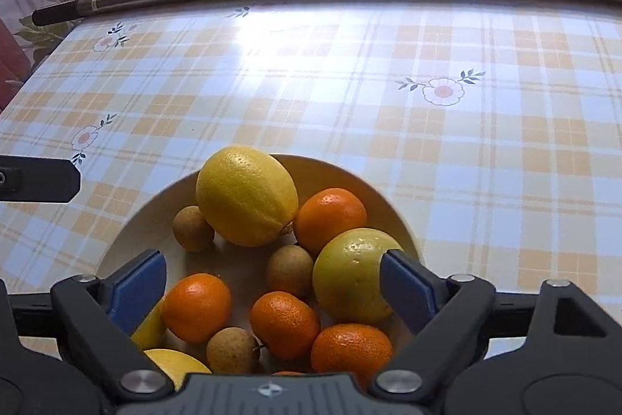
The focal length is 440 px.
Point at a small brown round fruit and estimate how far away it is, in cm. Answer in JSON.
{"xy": [193, 227], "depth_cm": 26.3}
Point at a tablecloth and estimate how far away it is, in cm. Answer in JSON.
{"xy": [507, 142], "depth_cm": 26.0}
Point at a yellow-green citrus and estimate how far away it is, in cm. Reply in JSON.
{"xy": [353, 277], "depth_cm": 18.8}
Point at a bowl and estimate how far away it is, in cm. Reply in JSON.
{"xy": [134, 230], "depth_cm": 27.3}
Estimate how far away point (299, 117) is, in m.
0.331
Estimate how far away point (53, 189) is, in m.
0.190
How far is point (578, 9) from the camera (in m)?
0.321
